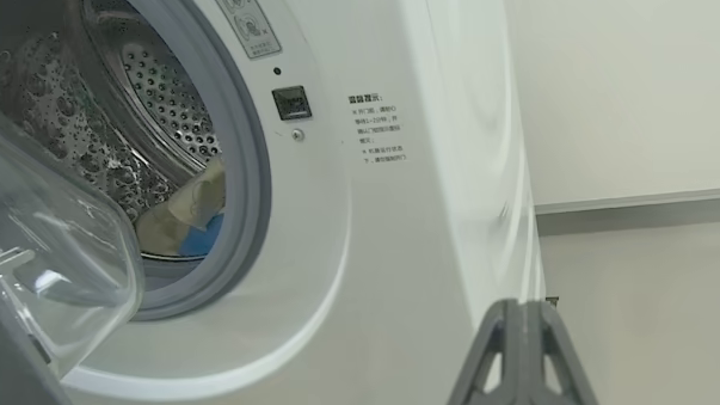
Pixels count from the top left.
[request] Along the viewing direction, how far away is point (229, 278)? Answer in millimetres.
[reply] 503
[request] What's the range from the camera to the washing machine at (417, 14)? Answer in millimetres.
[reply] 382
[request] Please estimate how far point (229, 278) lies from the washing machine at (417, 14). Answer in millimetres.
[reply] 254
